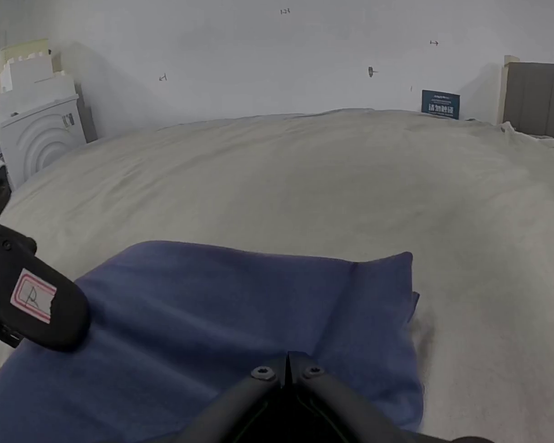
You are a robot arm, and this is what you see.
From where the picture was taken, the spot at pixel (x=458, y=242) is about 7.5 in away.
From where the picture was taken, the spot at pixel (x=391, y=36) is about 32.0 in away.
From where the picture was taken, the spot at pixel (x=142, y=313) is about 5.4 in away.
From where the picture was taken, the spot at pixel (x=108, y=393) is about 3.8 in away.
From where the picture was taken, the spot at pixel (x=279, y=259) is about 6.7 in away.
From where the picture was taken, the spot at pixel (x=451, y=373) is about 4.0 in away.
